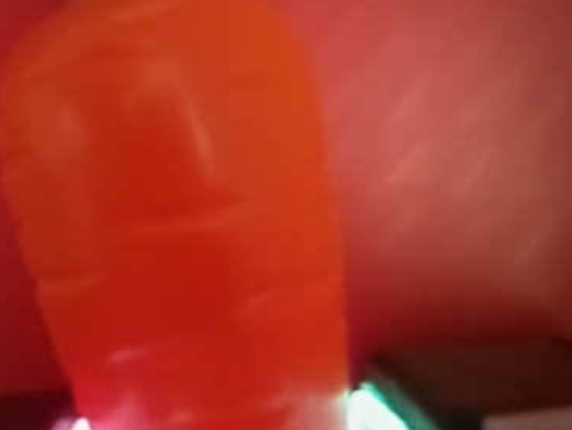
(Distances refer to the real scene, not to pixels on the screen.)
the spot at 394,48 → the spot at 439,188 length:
0.021 m
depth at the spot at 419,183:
0.076 m
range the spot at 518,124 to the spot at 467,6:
0.018 m
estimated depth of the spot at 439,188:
0.076 m
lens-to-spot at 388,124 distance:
0.075 m
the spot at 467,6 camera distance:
0.074 m
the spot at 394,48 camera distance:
0.074 m
